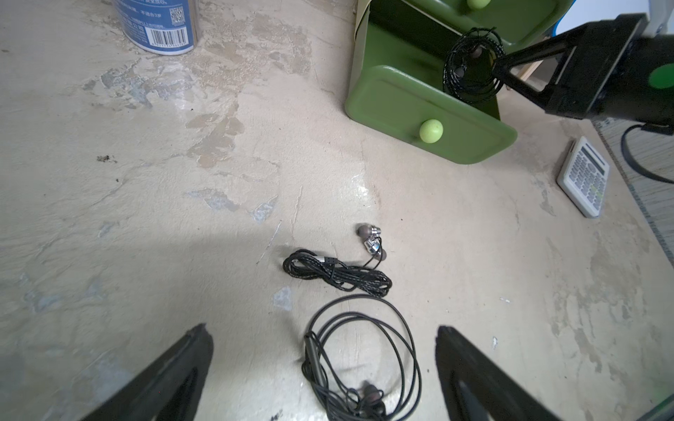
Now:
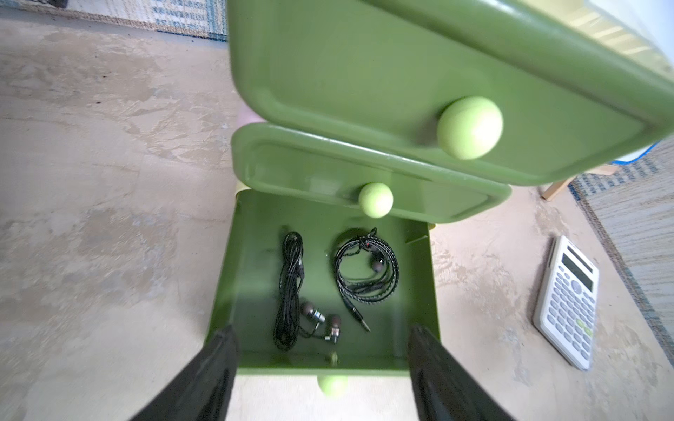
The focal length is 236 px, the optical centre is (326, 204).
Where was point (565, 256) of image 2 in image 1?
[583, 148]
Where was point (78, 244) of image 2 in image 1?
[251, 29]
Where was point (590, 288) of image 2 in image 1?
[602, 173]
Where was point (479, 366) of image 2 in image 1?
[518, 191]
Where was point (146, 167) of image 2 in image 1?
out of view
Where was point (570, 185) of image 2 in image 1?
hidden
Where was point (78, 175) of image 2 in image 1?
out of view
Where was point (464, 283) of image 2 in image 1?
hidden
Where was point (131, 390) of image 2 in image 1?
[296, 117]
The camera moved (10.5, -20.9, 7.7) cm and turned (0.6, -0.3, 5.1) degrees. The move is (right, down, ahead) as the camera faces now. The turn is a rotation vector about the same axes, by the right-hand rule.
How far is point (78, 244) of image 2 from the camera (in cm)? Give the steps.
In image 1: (251, 29)
Lens distortion: small, but non-square pixels can throw off triangulation
Depth ≈ 19.6 cm
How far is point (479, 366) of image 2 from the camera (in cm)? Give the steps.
In image 1: (518, 191)
Lens distortion: small, but non-square pixels can throw off triangulation
Depth ≈ 26.4 cm
